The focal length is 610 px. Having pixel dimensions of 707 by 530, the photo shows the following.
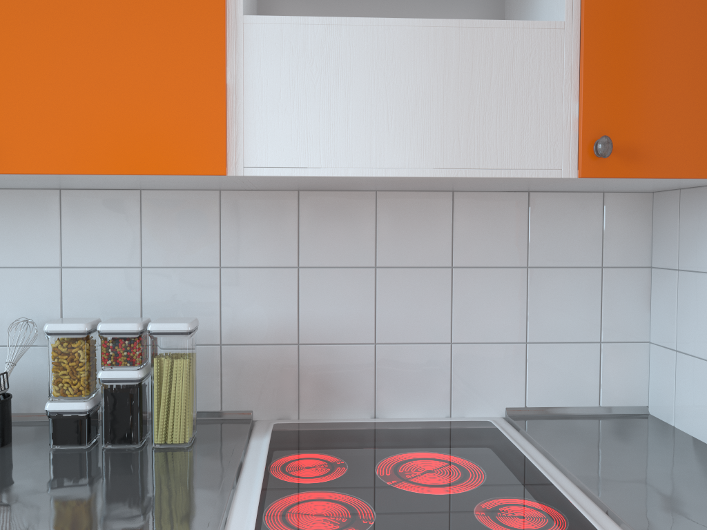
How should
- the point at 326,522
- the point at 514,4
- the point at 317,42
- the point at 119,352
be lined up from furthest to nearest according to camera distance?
the point at 514,4
the point at 119,352
the point at 317,42
the point at 326,522

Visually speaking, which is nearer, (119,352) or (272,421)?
(119,352)

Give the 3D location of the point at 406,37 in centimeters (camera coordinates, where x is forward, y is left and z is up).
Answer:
(112, -13, 40)

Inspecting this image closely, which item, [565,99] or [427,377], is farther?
[427,377]

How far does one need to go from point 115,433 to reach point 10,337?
350 mm

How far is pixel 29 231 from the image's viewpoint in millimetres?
1440

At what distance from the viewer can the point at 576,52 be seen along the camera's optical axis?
44.6 inches

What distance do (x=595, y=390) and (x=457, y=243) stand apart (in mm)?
505

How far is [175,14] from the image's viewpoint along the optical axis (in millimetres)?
1085

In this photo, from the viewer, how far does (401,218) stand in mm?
1479

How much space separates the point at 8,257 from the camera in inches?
56.7

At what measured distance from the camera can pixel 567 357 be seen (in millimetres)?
1513

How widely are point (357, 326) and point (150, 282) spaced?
1.66 ft

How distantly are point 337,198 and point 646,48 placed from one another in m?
0.71

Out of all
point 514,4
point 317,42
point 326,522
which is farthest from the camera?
point 514,4

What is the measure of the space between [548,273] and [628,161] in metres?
0.43

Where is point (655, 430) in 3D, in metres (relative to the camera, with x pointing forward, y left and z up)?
(1.39, -0.73, -0.39)

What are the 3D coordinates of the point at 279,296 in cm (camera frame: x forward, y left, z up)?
(147, 13, -9)

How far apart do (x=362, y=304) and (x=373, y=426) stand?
11.3 inches

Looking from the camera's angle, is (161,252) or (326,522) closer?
(326,522)

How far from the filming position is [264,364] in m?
1.48

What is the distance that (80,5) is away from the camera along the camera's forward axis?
108cm

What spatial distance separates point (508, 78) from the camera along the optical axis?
113 cm
